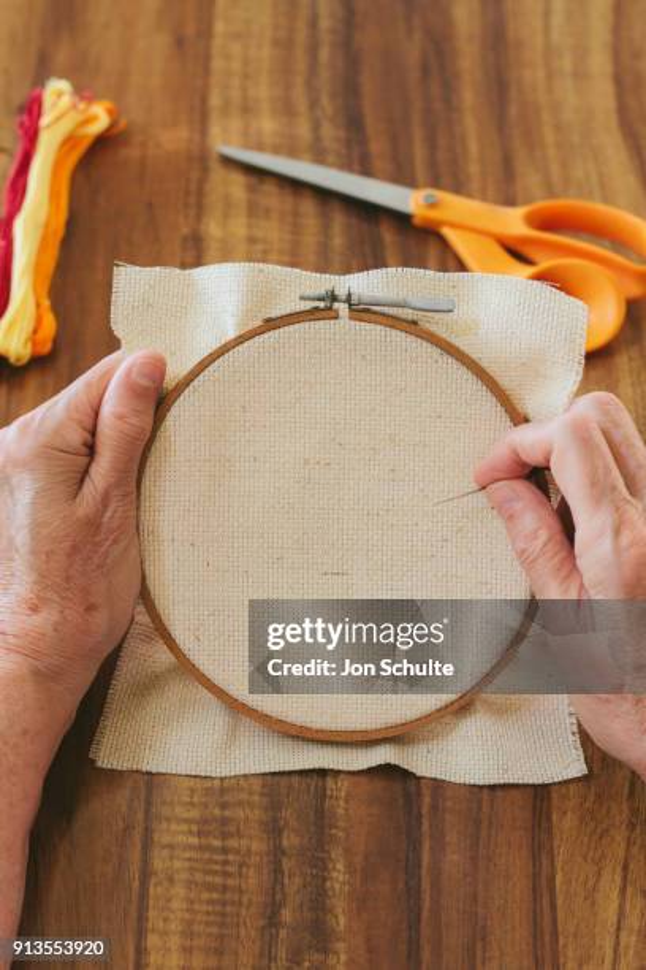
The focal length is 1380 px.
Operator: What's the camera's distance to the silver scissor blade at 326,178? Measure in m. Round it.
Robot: 0.65m
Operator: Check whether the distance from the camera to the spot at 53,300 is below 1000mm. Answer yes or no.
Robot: yes
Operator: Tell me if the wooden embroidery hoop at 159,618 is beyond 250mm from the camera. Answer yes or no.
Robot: yes
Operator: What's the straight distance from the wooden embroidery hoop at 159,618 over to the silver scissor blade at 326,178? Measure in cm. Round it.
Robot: 23cm
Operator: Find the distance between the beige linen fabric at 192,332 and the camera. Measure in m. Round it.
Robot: 0.57m
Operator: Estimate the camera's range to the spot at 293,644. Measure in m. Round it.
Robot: 0.54m
